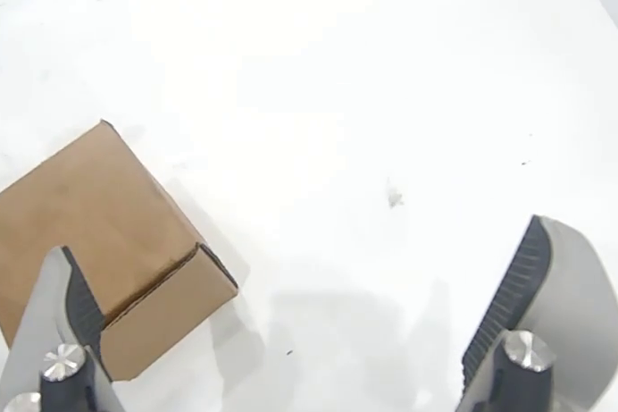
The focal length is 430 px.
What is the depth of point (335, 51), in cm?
29.1
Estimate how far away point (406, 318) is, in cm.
22.6
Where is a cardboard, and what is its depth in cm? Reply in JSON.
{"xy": [152, 275], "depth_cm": 16.0}
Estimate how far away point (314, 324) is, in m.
0.23
